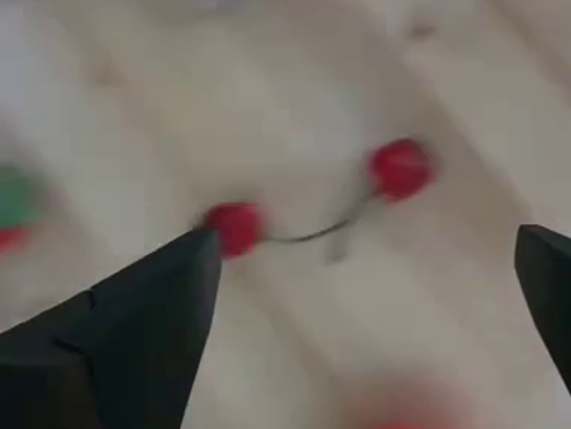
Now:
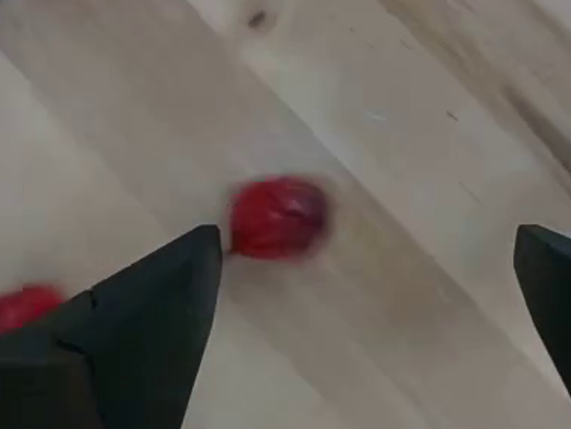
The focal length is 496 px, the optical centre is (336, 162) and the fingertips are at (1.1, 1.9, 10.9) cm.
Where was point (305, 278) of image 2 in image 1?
[417, 211]
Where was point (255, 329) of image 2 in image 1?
[380, 248]
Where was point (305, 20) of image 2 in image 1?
[453, 35]
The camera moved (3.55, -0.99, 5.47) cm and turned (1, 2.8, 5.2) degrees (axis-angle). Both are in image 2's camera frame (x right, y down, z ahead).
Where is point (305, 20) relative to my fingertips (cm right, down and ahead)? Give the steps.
Match in image 1: (453, 35)
Lens distortion: small
With the camera's turn undone = (453, 35) rotated by (-1, -2.8, -5.2) degrees = (416, 37)
Parallax in x = 416 - 305 = 111 px
Pixels from centre = 416 - 336 = 80 px
Depth = (focal length * move right - pixels from centre * move ahead) / parallax = (496 * 3.55 - 80 * 5.47) / 111 = (1760.8 - 437.6) / 111 = 1323.2 / 111 = 11.9 cm
Right of the camera = (x - centre x) * depth / focal length = (305 - 336) * 11.9 / 496 = -0.7 cm
Down from the camera = (y - centre y) * depth / focal length = (20 - 162) * 11.9 / 496 = -3.4 cm
Offset = (right, down, depth) - fingertips = (-0.7, -3.4, 11.9) - (1.1, 1.9, 10.9) = (-1.8, -5.3, 1.0) cm
Between the fingers? no
